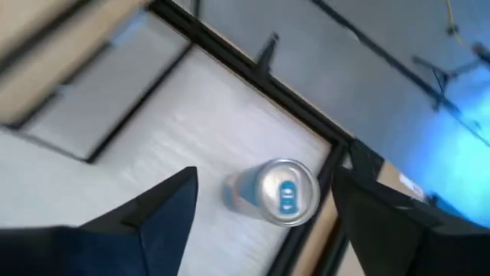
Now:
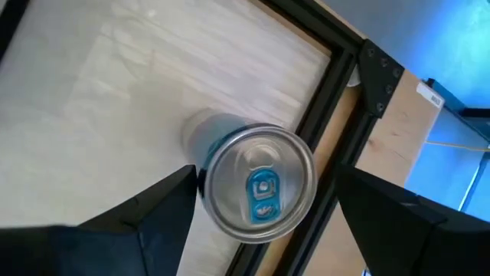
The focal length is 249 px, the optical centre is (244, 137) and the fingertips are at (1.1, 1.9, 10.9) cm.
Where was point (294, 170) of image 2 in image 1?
[305, 188]
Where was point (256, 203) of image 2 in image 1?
[282, 201]
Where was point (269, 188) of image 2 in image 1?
[291, 194]
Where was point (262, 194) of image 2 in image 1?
[286, 196]
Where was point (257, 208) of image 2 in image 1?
[284, 205]
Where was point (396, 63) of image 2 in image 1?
[377, 155]
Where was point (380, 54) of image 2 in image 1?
[366, 149]
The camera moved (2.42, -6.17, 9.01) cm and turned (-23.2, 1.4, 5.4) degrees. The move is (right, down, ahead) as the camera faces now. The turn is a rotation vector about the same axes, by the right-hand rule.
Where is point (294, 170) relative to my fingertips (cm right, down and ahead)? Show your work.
In image 1: (305, 188)
Lens distortion: small
With the camera's turn undone = (305, 188) rotated by (23.2, -1.4, -5.4) degrees = (298, 80)
Shift in y = 80 - 170 = -90 px
Pixels from centre = 80 - 137 = -57 px
Depth = (focal length * move down - pixels from centre * move ahead) / shift = (249 * (-6.17) - (-57) * 9.01) / (-90) = (-1536.33 - (-513.57)) / (-90) = -1022.76 / (-90) = 11.4 cm
Right of the camera = (x - centre x) * depth / focal length = (294 - 244) * 11.4 / 249 = 2.3 cm
Down from the camera = (y - centre y) * depth / focal length = (170 - 137) * 11.4 / 249 = 1.5 cm
Offset = (right, down, depth) - fingertips = (2.3, 1.5, 11.4) - (1.1, 1.9, 10.9) = (1.2, -0.4, 0.5) cm
Would closing now pinch that exact spot? maybe
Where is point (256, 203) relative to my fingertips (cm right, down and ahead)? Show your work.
In image 1: (282, 201)
Lens distortion: small
With the camera's turn undone = (282, 201) rotated by (23.2, -1.4, -5.4) degrees = (276, 95)
Shift in y = 95 - 203 = -108 px
Pixels from centre = 95 - 137 = -42 px
Depth = (focal length * move down - pixels from centre * move ahead) / shift = (249 * (-6.17) - (-42) * 9.01) / (-108) = (-1536.33 - (-378.42)) / (-108) = -1157.91 / (-108) = 10.7 cm
Right of the camera = (x - centre x) * depth / focal length = (256 - 244) * 10.7 / 249 = 0.5 cm
Down from the camera = (y - centre y) * depth / focal length = (203 - 137) * 10.7 / 249 = 2.8 cm
Offset = (right, down, depth) - fingertips = (0.5, 2.8, 10.7) - (1.1, 1.9, 10.9) = (-0.6, 0.9, -0.2) cm
Would closing now pinch that exact spot? yes
